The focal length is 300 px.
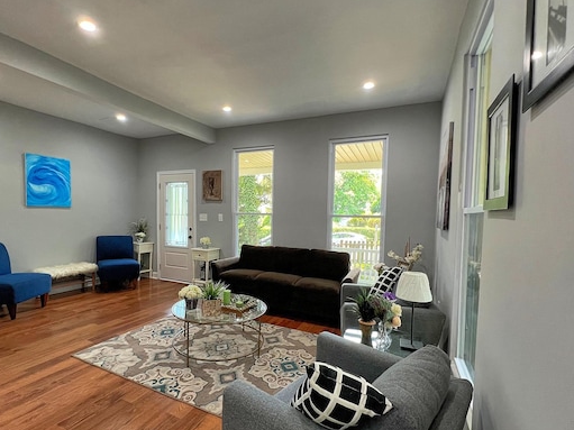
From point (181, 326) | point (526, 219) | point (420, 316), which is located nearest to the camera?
point (526, 219)

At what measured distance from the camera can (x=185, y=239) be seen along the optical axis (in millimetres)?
5630

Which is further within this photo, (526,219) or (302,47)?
(302,47)

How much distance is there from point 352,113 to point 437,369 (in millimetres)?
3901

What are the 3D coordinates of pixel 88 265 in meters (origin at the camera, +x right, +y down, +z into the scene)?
(-3.26, 0.84, 4.59)

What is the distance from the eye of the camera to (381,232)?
4.31 metres

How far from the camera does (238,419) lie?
43.8 inches

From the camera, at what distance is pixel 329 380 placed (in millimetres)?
946

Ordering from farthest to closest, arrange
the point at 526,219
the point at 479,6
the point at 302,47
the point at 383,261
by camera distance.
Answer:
1. the point at 383,261
2. the point at 302,47
3. the point at 479,6
4. the point at 526,219

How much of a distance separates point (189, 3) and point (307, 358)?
3.01 metres

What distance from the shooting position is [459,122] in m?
2.22

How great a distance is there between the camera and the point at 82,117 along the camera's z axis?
4.54 m

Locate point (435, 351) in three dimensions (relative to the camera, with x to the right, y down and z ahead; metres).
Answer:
(0.64, 0.60, 1.30)

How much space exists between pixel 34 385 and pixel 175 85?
320 centimetres

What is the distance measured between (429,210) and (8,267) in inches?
223

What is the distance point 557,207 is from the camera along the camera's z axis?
2.36 feet

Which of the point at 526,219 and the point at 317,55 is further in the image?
the point at 317,55

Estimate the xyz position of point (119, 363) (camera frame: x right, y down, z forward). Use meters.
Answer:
(-1.47, 1.31, 2.43)

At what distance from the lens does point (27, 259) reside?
410cm

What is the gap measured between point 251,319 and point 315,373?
167 centimetres

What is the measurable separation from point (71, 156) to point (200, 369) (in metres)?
4.29

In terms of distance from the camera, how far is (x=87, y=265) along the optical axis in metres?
4.58

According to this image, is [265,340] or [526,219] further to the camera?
[265,340]
